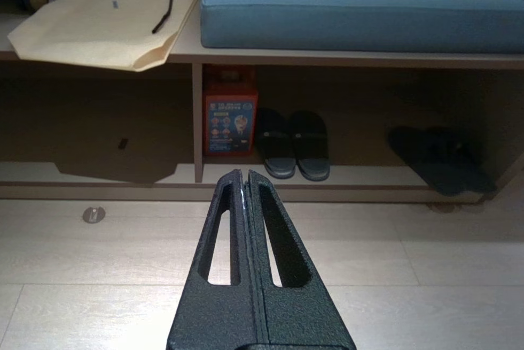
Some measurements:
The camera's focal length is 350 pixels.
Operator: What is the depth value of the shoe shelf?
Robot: 0.782 meters
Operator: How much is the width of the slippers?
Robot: 0.262 meters
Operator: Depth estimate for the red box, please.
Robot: 0.887 meters
